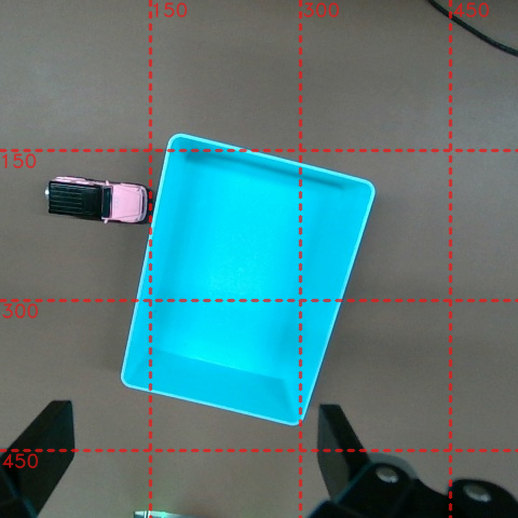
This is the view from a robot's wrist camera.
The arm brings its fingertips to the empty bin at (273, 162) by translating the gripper 6.9 centimeters to the right, 13.7 centimeters up and 35.2 centimeters forward.
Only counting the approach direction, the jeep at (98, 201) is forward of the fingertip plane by 38.9 centimeters.
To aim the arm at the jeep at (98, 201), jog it 15.1 centimeters to the left and 9.2 centimeters up.
